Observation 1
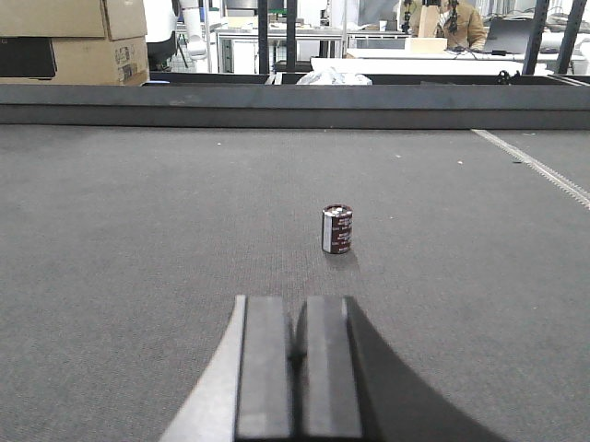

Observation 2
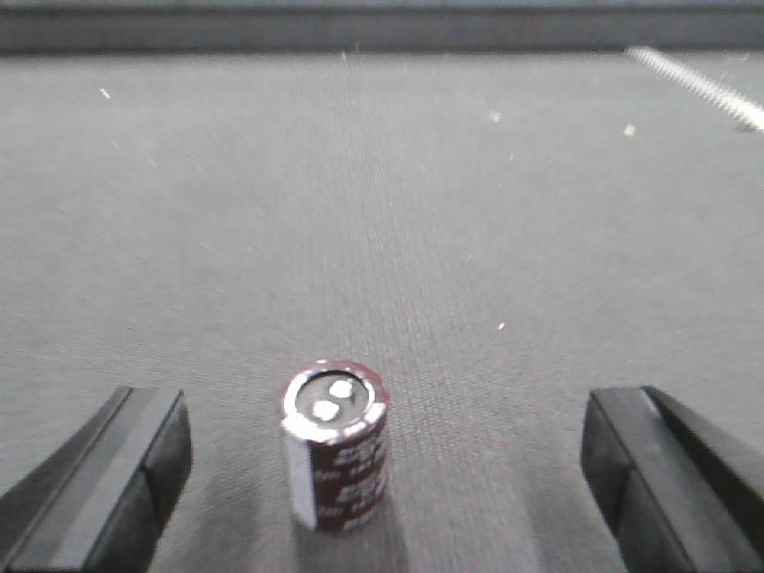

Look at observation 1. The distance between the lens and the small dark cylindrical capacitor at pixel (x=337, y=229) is 44.3 centimetres.
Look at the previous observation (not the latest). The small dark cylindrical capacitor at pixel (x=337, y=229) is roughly 2.9 centimetres across.
